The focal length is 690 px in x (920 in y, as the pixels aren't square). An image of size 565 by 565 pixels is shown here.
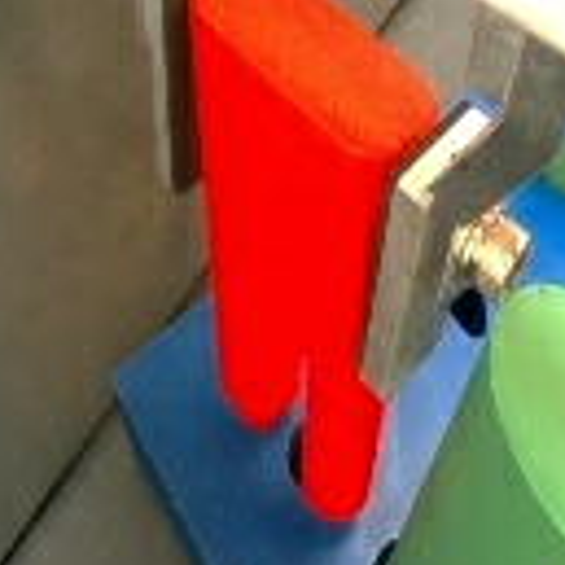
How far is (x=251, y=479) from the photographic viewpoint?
20.6 centimetres

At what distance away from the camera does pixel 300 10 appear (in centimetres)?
13.3

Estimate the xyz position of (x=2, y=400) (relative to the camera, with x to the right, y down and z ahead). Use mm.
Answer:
(-100, 31, 237)

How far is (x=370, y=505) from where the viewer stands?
0.203 metres

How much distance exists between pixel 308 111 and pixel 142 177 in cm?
16.7

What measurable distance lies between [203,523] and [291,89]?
0.373 feet

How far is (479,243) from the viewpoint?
0.115m

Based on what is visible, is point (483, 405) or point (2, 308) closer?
point (483, 405)

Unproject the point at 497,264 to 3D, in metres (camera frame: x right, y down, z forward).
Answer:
(0.035, -0.002, 0.115)

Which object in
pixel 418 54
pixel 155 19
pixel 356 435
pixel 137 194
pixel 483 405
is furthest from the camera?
pixel 418 54

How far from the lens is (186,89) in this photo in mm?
147

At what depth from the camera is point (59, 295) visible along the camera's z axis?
25.2cm

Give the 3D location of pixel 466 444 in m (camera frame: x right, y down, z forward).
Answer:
(0.031, 0.021, 0.117)

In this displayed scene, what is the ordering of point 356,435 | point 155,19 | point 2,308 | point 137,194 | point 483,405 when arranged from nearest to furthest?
point 483,405, point 155,19, point 356,435, point 2,308, point 137,194

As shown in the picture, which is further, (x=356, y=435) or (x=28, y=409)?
(x=28, y=409)

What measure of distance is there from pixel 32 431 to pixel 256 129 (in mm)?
155

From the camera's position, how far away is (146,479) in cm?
25.4

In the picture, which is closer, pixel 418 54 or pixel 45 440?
pixel 45 440

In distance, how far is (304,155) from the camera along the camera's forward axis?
0.123 metres

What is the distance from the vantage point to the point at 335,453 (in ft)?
0.548

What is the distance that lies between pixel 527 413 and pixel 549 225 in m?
0.161

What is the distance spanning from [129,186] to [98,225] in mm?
18

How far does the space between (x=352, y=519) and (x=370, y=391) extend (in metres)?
0.063
